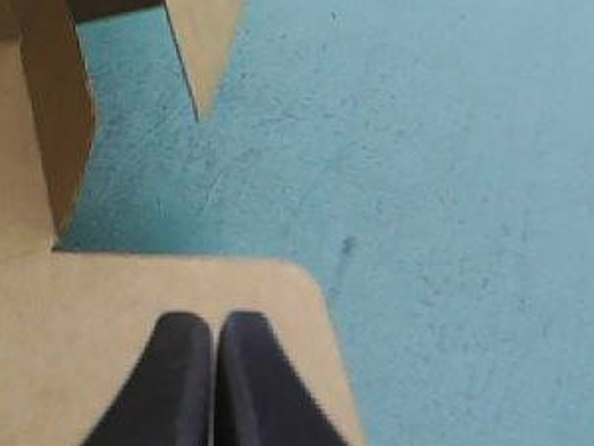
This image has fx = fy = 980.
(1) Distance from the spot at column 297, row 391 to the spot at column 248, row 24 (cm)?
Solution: 46.0 centimeters
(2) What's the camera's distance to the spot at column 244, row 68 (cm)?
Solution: 52.7 centimeters
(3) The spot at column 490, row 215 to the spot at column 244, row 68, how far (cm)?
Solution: 14.9 centimeters
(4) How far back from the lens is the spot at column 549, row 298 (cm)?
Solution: 49.6 centimeters
